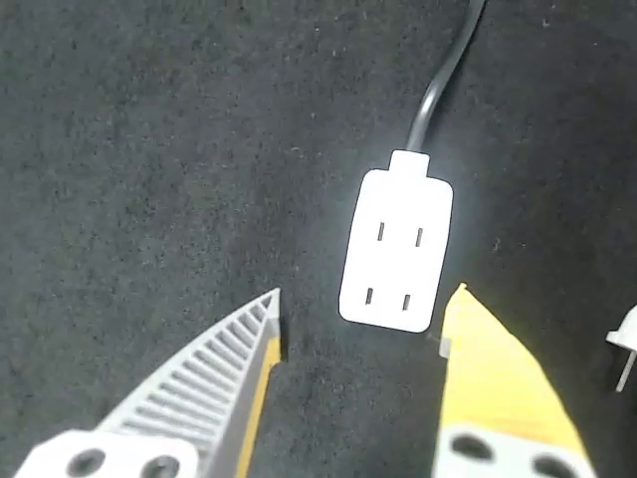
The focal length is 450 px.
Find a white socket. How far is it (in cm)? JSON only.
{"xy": [398, 244], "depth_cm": 13.9}
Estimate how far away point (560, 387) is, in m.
0.165
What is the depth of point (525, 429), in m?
0.076
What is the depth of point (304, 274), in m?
0.161
